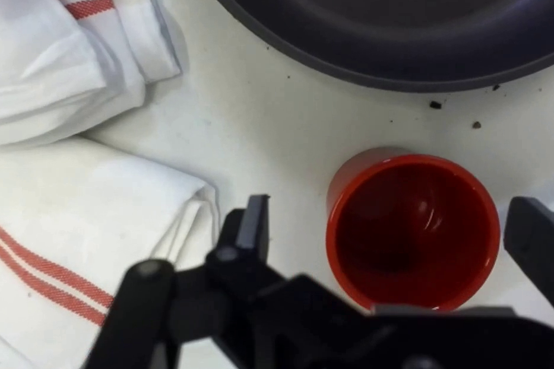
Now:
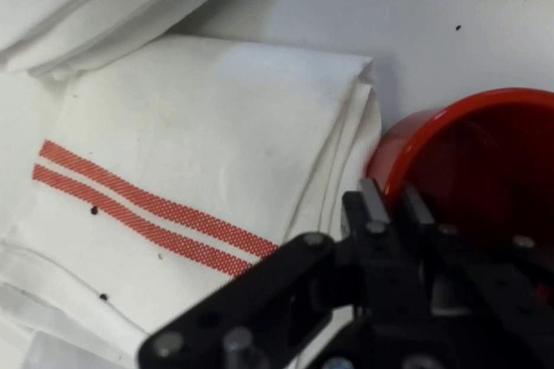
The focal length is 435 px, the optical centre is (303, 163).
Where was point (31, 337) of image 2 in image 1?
out of view
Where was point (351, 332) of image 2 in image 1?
on the gripper
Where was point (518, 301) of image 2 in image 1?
on the gripper
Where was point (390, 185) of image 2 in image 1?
on the gripper
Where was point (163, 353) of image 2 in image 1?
on the gripper
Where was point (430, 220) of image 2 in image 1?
on the gripper
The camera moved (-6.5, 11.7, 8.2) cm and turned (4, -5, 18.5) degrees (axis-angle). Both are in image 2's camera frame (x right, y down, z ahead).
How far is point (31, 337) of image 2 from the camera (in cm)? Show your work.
Same point in image 1: out of view, so can't triangulate
Estimated depth ~ 24.1 cm
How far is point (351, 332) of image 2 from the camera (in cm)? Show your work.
Same point in image 1: it moves with the camera, so can't triangulate
Estimated depth ~ 9.3 cm
